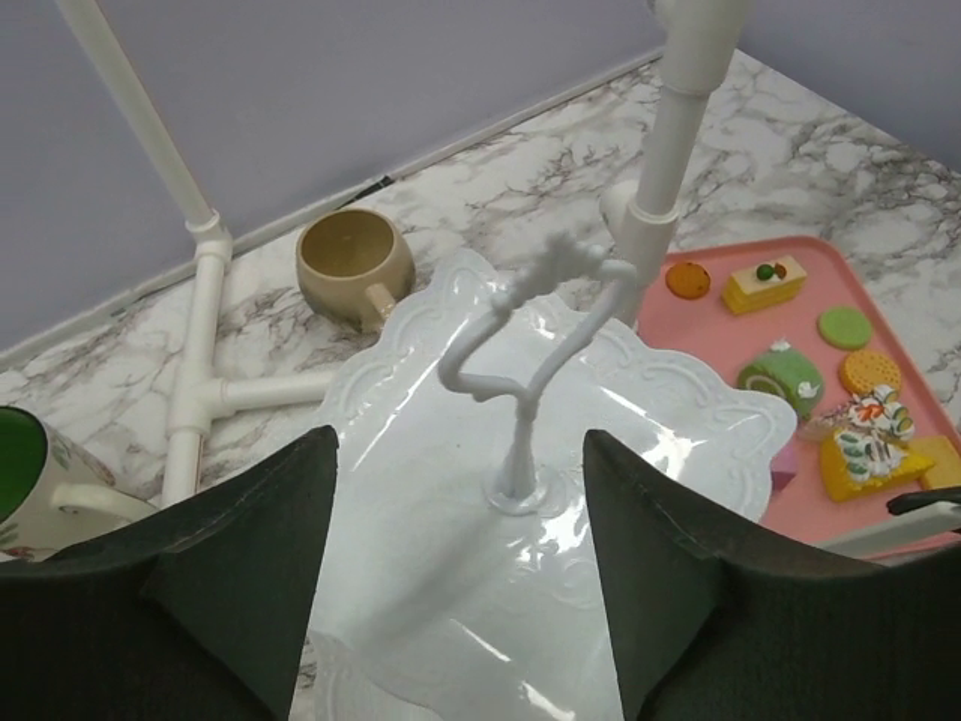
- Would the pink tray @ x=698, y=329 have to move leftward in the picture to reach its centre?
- Yes
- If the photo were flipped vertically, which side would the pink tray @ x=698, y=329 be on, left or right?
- Right
